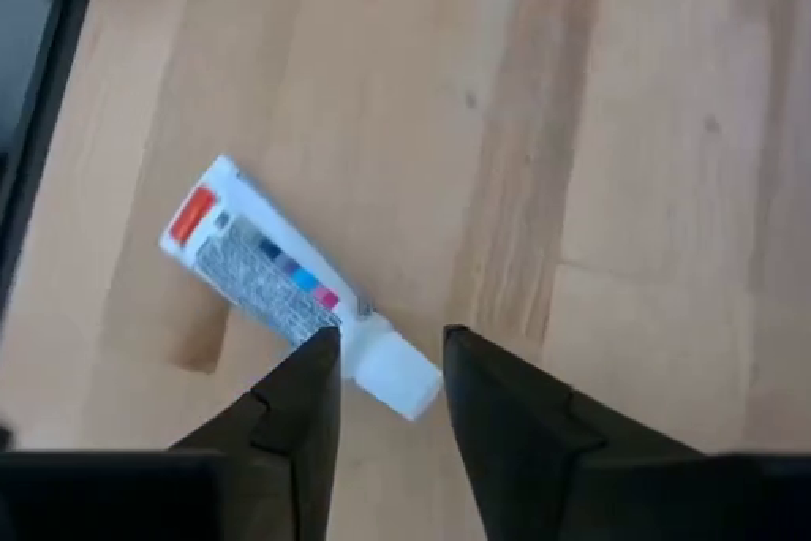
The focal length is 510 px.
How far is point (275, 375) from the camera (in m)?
0.079
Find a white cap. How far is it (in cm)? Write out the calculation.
Location: (399, 377)
Edges: (365, 348), (431, 403)
Size in the image = √((431 - 365)² + (403 - 348)²) = 86 px
Physical size ≈ 2.2 cm
Distance from the camera = focal length × physical size / size in the image = 510 × 2.2 / 86 = 13.0 cm
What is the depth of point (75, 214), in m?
0.187
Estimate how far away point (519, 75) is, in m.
0.148
